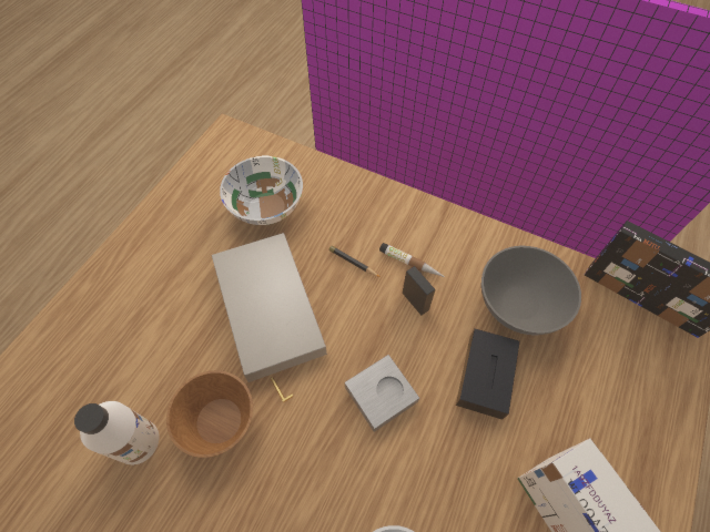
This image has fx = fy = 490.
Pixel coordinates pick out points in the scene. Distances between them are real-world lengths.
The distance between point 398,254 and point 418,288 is 98 mm.
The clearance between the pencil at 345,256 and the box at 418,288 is 42 mm.
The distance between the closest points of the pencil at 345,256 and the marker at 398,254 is 33 mm.
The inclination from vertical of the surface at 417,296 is 0 degrees.
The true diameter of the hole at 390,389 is 36 mm.
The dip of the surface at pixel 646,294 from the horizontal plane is 90 degrees.
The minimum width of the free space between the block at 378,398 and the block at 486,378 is 50 mm.
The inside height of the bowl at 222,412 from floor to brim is 47 mm.
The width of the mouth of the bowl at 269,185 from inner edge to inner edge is 124 mm.
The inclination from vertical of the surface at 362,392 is 90 degrees.
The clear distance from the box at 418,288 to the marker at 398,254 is 32 mm.
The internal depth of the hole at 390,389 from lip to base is 8 mm.
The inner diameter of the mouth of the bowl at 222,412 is 99 mm.
